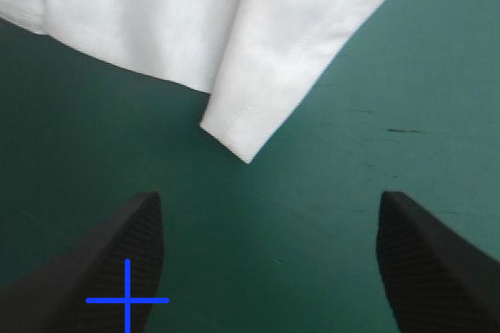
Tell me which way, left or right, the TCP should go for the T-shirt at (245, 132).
left
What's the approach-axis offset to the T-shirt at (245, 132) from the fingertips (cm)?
10.2 cm
